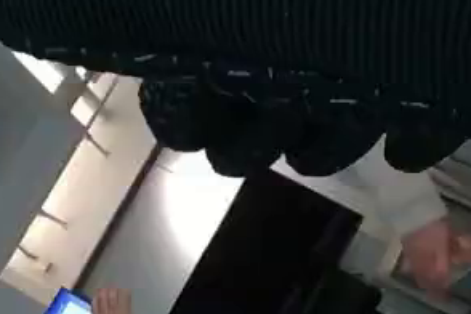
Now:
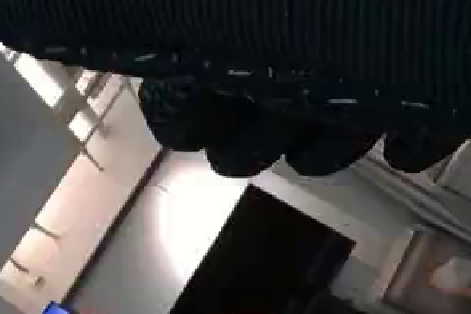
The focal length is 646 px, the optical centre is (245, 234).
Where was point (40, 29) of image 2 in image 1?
on the gripper
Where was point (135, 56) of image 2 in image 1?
on the gripper
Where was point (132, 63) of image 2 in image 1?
on the gripper
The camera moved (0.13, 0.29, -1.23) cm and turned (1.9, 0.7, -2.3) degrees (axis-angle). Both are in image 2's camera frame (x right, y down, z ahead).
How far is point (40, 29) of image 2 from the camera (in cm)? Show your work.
Match in image 1: it moves with the camera, so can't triangulate
Depth ~ 8.9 cm
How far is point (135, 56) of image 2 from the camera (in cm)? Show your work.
Match in image 1: it moves with the camera, so can't triangulate
Depth ~ 8.7 cm
